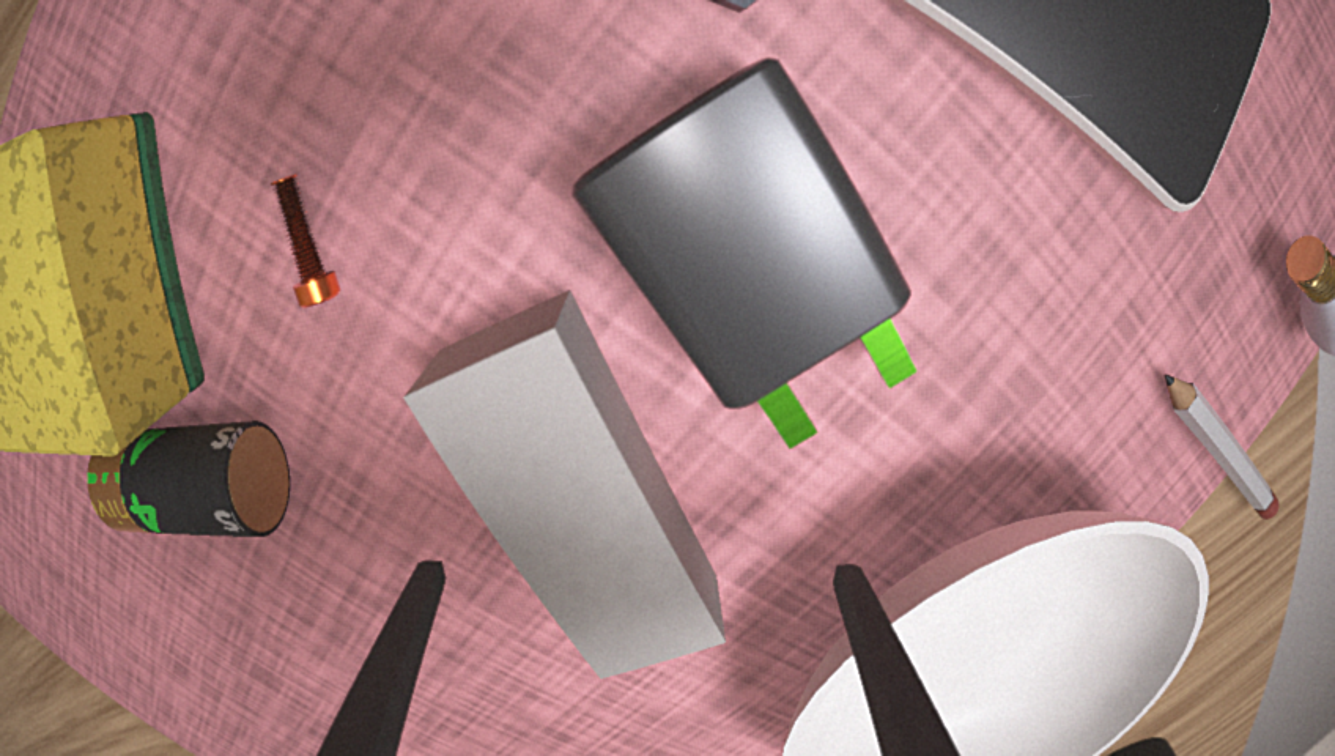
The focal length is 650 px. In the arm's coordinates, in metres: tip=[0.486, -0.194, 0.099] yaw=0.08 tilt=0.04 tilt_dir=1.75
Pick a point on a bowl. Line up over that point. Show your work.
Bowl: pixel (1028, 638)
Spot straight below the gripper: (639, 561)
Offset right in the picture ≈ 0.117 m
Offset up in the picture ≈ -0.054 m
Picture right, in the arm's axes = (cos(yaw), sin(yaw)) = (cos(0.08), sin(0.08)) = (0.997, 0.080)
Picture up, in the arm's axes = (-sin(yaw), cos(yaw)) = (-0.080, 0.997)
Move = offset right * picture right + offset up * picture up = 0.117 * (0.997, 0.080) + (-0.054) * (-0.080, 0.997) = (0.121, -0.044) m
Target = tip + move = (0.486, -0.194) + (0.121, -0.044) = (0.607, -0.238) m
Distance to move = sqrt(0.121^2 + (-0.044)^2) = 0.129 m
Lined up already (within 0.02 m)? 0.129 >= 0.02, so no
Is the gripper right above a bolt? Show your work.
Bolt: pixel (306, 251)
Spot straight below the gripper: (639, 561)
Offset right in the picture ≈ -0.066 m
Offset up in the picture ≈ 0.056 m
Picture right, in the arm's axes = (cos(yaw), sin(yaw)) = (cos(0.08), sin(0.08)) = (0.997, 0.080)
Picture up, in the arm's axes = (-sin(yaw), cos(yaw)) = (-0.080, 0.997)
Move = offset right * picture right + offset up * picture up = -0.066 * (0.997, 0.080) + 0.056 * (-0.080, 0.997) = (-0.070, 0.051) m
Target = tip + move = (0.486, -0.194) + (-0.070, 0.051) = (0.416, -0.143) m
Distance to move = sqrt((-0.070)^2 + 0.051^2) = 0.087 m
Lined up (within 0.02 m)? 0.087 >= 0.02, so no
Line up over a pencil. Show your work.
Pencil: pixel (1222, 444)
Spot straight below the gripper: (639, 561)
Offset right in the picture ≈ 0.161 m
Offset up in the picture ≈ 0.015 m
Picture right, in the arm's axes = (cos(yaw), sin(yaw)) = (cos(0.08), sin(0.08)) = (0.997, 0.080)
Picture up, in the arm's axes = (-sin(yaw), cos(yaw)) = (-0.080, 0.997)
Move = offset right * picture right + offset up * picture up = 0.161 * (0.997, 0.080) + 0.015 * (-0.080, 0.997) = (0.159, 0.028) m
Target = tip + move = (0.486, -0.194) + (0.159, 0.028) = (0.645, -0.166) m
Distance to move = sqrt(0.159^2 + 0.028^2) = 0.161 m
Lined up already (within 0.02 m)? 0.161 >= 0.02, so no
